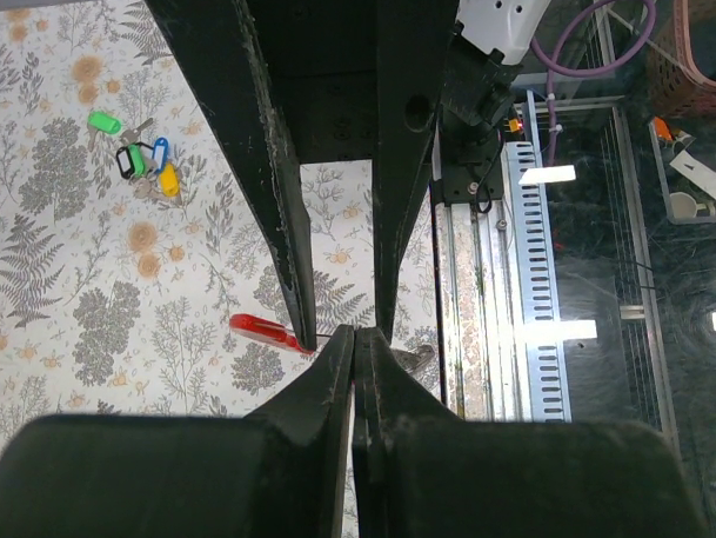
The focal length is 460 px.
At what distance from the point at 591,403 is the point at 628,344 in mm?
76

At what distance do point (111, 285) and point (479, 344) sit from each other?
1.496 ft

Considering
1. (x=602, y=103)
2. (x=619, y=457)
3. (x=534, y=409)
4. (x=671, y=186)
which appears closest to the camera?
(x=619, y=457)

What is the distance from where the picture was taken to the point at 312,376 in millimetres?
97

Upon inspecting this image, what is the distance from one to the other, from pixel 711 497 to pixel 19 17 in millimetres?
1090

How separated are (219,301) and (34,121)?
39.6 centimetres

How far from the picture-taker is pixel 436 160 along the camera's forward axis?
56.1 centimetres

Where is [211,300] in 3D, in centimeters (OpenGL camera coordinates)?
(-17.8, -3.9, -55.5)

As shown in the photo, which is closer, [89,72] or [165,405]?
[165,405]

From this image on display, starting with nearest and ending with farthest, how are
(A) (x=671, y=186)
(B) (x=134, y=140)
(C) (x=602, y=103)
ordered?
(A) (x=671, y=186), (C) (x=602, y=103), (B) (x=134, y=140)

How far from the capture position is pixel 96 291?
577 mm

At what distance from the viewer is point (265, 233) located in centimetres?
14.4

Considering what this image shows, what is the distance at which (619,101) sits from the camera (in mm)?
552

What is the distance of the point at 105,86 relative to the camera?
65.1cm

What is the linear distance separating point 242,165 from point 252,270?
1.430ft

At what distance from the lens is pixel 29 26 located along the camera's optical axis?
0.696 meters

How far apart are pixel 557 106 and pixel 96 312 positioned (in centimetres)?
62.6

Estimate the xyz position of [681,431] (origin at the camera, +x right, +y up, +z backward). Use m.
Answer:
(0.333, -0.167, -0.457)

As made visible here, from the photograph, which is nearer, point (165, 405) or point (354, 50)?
point (354, 50)

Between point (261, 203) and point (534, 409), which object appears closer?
point (261, 203)

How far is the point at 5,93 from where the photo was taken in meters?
0.671

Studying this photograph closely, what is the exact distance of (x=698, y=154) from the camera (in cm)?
52.4

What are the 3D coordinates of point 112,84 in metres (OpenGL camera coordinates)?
(-0.348, 0.261, -0.651)
